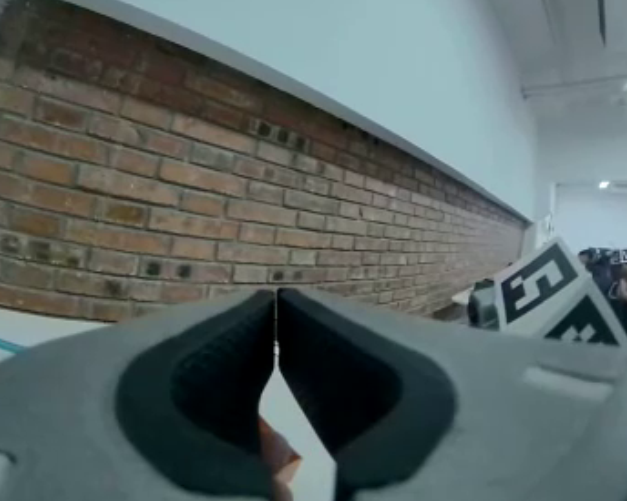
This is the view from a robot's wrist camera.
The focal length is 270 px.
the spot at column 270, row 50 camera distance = 19.6 inches
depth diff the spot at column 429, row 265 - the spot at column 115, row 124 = 46.4 inches
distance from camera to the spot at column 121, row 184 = 19.9 inches
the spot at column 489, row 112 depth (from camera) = 67.4 inches
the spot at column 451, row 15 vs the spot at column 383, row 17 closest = the spot at column 383, row 17
